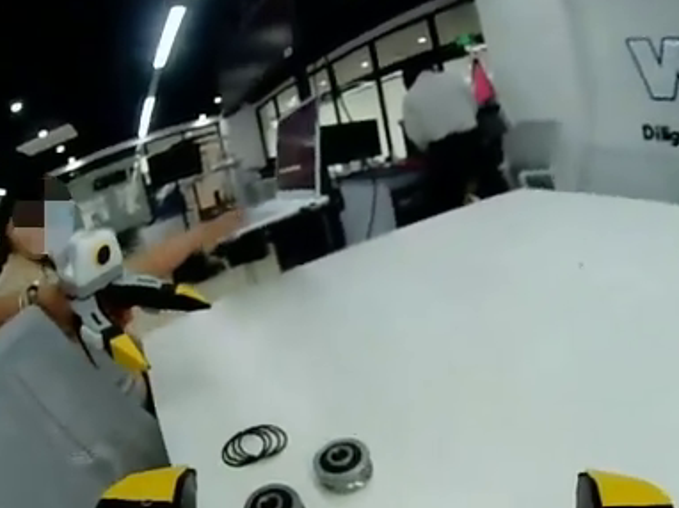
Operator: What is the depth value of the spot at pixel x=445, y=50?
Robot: About 345.2 cm.
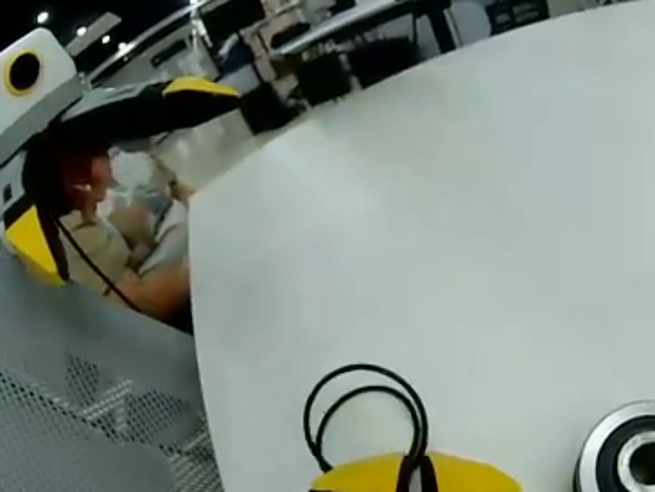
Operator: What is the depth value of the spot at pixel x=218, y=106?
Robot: About 19.4 cm.
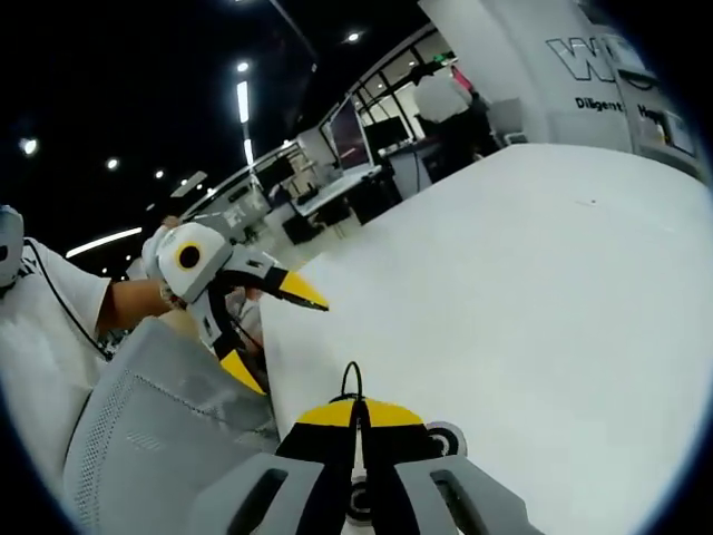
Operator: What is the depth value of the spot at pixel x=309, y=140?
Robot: About 482.2 cm.
